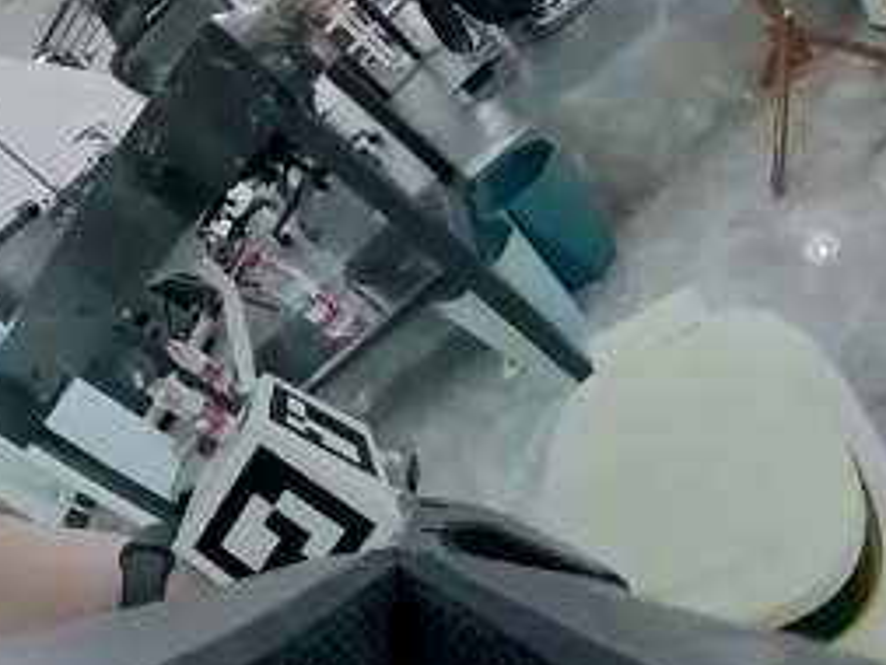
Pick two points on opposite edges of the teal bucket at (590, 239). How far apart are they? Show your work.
Actual size ≈ 34.8 cm
Edge pixels: (495, 164), (615, 260)
Size in pixels = sqrt((615 - 495)^2 + (260 - 164)^2) = 154 px
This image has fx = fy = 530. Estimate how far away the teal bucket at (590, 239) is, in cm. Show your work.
Distance = focal length * actual size / size in pixels = 530 * 34.8 / 154 = 119.8 cm
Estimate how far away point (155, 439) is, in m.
1.79
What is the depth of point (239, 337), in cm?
113.5
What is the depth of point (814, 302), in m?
0.71
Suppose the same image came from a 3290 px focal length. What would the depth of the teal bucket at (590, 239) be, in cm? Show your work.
Distance = focal length * actual size / size in pixels = 3290 * 34.8 / 154 = 743.5 cm
